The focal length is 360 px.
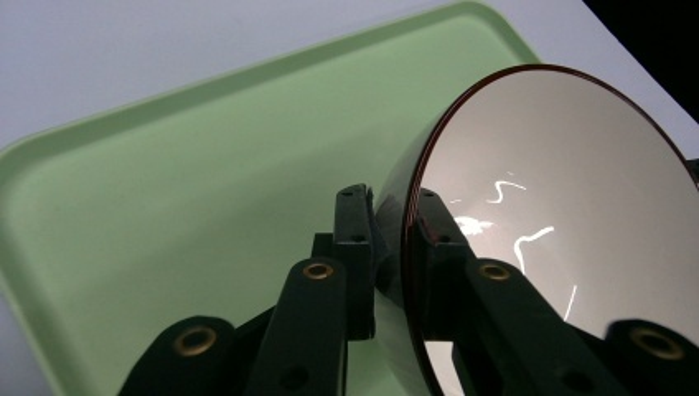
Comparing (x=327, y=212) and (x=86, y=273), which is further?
(x=327, y=212)

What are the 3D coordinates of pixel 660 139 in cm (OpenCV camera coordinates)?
(12.8, -2.4, 14.5)

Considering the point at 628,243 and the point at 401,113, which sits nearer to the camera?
the point at 628,243

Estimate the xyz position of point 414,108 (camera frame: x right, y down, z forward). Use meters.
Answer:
(0.048, -0.064, 0.254)

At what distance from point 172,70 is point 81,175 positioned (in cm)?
7.8

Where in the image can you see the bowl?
(562, 188)

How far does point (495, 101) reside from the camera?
0.133 meters

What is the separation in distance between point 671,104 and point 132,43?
48.8cm

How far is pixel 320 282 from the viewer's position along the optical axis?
69mm

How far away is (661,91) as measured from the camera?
37.0 cm

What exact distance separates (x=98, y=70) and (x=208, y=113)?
62mm

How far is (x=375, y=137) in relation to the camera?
23.4 centimetres

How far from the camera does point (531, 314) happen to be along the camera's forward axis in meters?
0.060

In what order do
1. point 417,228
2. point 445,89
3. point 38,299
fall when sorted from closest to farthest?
point 417,228, point 38,299, point 445,89

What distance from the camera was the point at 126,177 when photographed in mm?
177

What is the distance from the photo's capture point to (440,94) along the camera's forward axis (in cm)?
26.8

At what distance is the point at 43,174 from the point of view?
0.545ft

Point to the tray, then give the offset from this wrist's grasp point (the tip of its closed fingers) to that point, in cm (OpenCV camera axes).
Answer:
(188,198), offset (-9.2, -0.6, 7.0)

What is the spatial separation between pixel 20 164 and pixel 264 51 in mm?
144
